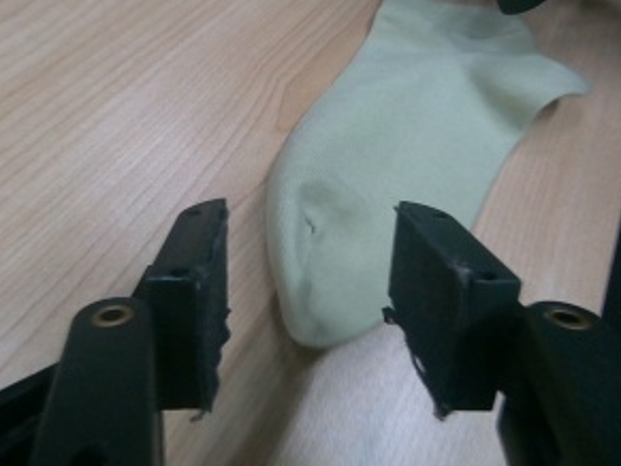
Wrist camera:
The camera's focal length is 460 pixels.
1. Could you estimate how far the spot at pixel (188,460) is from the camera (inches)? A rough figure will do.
around 4 in
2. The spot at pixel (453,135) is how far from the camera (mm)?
around 184 mm
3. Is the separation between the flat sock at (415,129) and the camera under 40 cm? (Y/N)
Y
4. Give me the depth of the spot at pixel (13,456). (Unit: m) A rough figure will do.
around 0.06 m
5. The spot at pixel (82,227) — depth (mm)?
around 131 mm
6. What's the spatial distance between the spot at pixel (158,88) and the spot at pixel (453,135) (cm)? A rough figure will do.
around 11 cm
